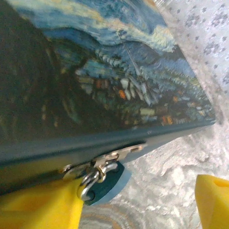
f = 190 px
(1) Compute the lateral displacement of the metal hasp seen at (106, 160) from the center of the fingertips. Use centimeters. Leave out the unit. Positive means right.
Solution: -1.4
